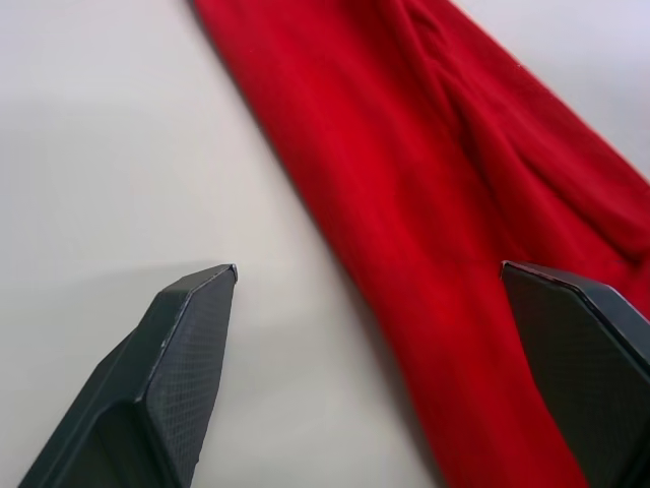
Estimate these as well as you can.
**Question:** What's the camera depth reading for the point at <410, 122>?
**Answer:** 14.3 cm

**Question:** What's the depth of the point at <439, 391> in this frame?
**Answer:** 9.3 cm

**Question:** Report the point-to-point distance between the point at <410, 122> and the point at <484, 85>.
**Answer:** 4.4 cm

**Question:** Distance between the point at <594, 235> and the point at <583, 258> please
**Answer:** 2.0 cm

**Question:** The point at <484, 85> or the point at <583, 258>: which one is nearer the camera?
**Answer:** the point at <583, 258>

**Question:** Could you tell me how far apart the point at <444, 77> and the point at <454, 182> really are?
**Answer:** 4.5 cm

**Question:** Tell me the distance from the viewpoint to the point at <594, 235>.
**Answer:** 14.2 cm

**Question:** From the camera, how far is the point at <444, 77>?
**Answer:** 15.1 cm

